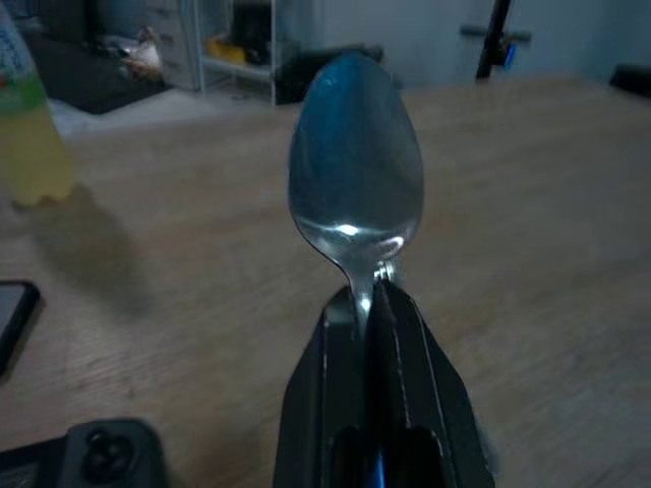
Can you see the spoon? Write 1 for yes and 0 for no. Answer: 1
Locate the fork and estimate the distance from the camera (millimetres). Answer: No fork in view, so I can't say.
